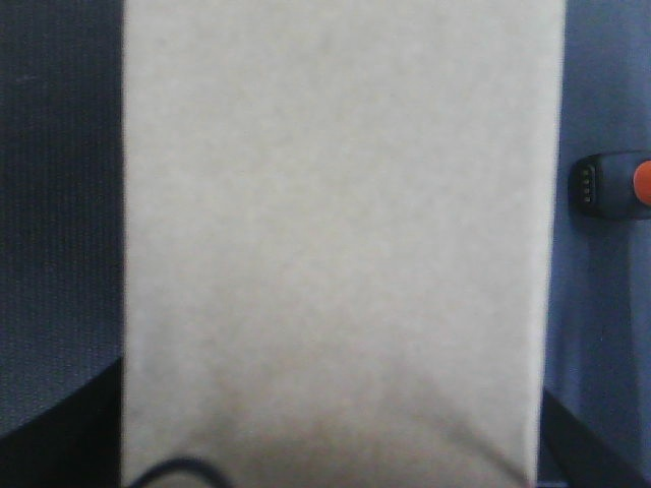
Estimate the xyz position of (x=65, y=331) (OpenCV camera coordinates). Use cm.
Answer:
(-10.3, 4.6, 21.3)

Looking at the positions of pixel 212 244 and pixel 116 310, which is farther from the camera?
pixel 116 310

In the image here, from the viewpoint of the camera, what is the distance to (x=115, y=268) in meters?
0.218

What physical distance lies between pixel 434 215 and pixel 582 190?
0.317 m

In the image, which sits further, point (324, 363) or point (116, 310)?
point (116, 310)

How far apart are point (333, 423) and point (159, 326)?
27mm

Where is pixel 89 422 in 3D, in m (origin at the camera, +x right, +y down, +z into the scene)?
(-0.031, 0.028, 0.070)

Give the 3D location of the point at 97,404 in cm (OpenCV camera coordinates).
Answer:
(-3.1, 2.7, 7.4)

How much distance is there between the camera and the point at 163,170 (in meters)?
0.070

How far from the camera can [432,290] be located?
0.069 metres

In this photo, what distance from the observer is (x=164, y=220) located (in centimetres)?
7.1

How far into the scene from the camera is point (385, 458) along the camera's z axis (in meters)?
0.068

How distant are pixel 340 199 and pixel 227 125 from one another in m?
0.019

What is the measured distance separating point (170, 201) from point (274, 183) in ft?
0.048

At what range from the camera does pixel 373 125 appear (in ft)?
0.226

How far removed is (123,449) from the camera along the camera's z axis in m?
0.070

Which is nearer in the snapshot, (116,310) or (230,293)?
(230,293)

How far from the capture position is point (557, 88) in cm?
6.8

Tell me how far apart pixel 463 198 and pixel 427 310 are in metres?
0.016

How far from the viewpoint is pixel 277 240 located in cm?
7.0
